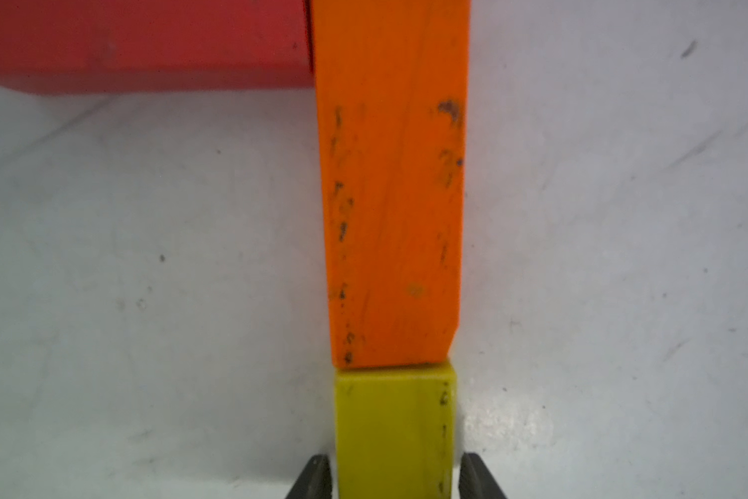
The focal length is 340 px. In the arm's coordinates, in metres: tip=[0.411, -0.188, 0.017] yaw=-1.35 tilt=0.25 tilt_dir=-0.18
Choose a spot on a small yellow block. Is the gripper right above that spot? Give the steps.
Small yellow block: pixel (391, 432)
Where the gripper would land: (387, 468)
Error right in the picture ≈ 0.000 m
Error up in the picture ≈ 0.022 m
Picture right, in the arm's axes = (cos(yaw), sin(yaw)) = (cos(-1.35), sin(-1.35)) = (0.219, -0.976)
Picture up, in the arm's axes = (-sin(yaw), cos(yaw)) = (0.976, 0.219)
Move = error right × picture right + error up × picture up = 0.000 × (0.219, -0.976) + 0.022 × (0.976, 0.219) = (0.021, 0.005) m
Target = tip + move = (0.411, -0.188) + (0.021, 0.005) = (0.432, -0.183) m
Length of the move = √(0.021² + 0.005²) = 0.022 m
Lined up (within 0.02 m)? 0.022 ≥ 0.02, so no
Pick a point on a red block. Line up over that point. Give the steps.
Red block: pixel (125, 29)
Where the gripper would land: (387, 468)
Error right in the picture ≈ -0.042 m
Error up in the picture ≈ 0.096 m
Picture right, in the arm's axes = (cos(yaw), sin(yaw)) = (cos(-1.35), sin(-1.35)) = (0.219, -0.976)
Picture up, in the arm's axes = (-sin(yaw), cos(yaw)) = (0.976, 0.219)
Move = error right × picture right + error up × picture up = -0.042 × (0.219, -0.976) + 0.096 × (0.976, 0.219) = (0.084, 0.062) m
Target = tip + move = (0.411, -0.188) + (0.084, 0.062) = (0.495, -0.126) m
Length of the move = √(0.084² + 0.062²) = 0.104 m
Lined up to begin with (within 0.02 m)? 0.104 ≥ 0.02, so no
